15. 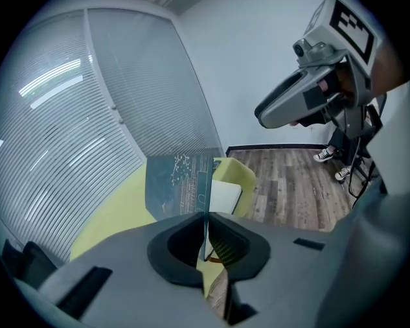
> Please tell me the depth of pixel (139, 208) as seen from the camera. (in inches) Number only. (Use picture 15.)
9.7
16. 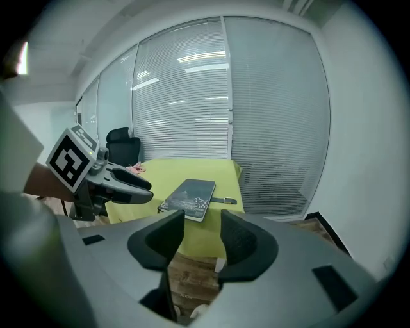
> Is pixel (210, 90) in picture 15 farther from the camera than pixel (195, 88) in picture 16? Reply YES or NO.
YES.
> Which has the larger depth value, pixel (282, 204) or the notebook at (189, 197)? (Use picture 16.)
pixel (282, 204)
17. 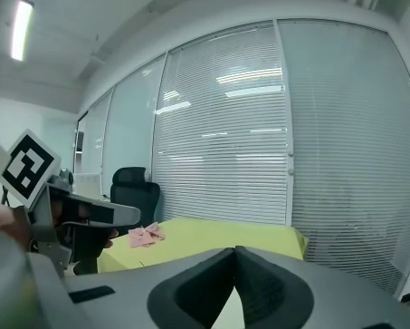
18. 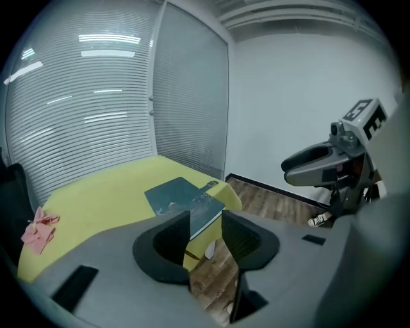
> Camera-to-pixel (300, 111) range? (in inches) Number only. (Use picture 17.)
26.1
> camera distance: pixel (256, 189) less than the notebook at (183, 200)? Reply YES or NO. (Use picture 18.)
NO.
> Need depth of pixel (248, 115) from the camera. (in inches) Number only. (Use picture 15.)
49.4
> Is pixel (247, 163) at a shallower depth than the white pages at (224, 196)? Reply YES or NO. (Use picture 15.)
NO.
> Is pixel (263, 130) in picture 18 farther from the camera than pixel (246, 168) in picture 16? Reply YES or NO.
YES.
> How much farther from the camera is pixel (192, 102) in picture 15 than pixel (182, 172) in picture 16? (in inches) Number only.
17.2
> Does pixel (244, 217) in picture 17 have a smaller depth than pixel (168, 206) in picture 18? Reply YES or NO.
NO.
